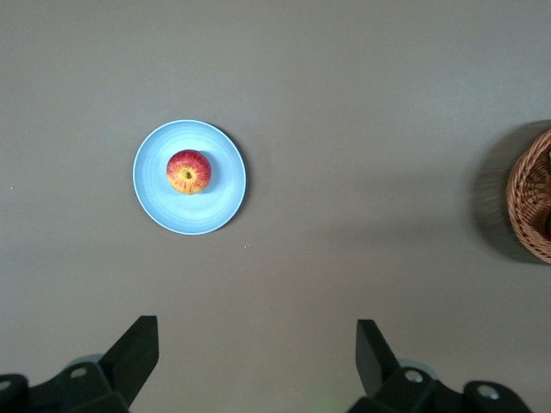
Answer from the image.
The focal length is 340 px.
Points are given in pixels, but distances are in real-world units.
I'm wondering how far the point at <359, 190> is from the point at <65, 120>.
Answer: Roughly 0.540 m
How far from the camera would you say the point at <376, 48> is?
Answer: Roughly 0.552 m
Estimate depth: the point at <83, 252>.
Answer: Roughly 0.647 m
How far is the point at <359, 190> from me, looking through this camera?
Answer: Roughly 0.594 m
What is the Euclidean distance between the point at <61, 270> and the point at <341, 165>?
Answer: Roughly 0.575 m
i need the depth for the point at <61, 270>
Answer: Roughly 0.657 m
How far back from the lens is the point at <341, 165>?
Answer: Roughly 0.588 m
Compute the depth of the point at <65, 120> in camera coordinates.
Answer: Roughly 0.605 m
